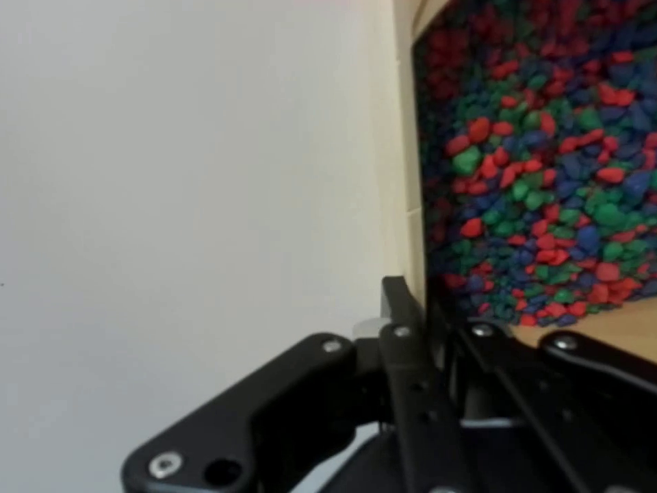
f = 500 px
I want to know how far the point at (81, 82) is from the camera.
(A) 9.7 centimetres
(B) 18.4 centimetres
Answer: (B) 18.4 centimetres
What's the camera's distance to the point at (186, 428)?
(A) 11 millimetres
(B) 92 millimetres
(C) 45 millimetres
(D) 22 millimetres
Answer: (B) 92 millimetres
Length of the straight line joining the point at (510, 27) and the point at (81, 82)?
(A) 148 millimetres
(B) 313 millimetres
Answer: (A) 148 millimetres
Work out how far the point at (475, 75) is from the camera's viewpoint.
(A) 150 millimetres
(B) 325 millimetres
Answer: (A) 150 millimetres
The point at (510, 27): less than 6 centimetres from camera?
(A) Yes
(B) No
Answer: (B) No
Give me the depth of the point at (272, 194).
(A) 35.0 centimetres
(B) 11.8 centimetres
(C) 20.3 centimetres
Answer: (C) 20.3 centimetres
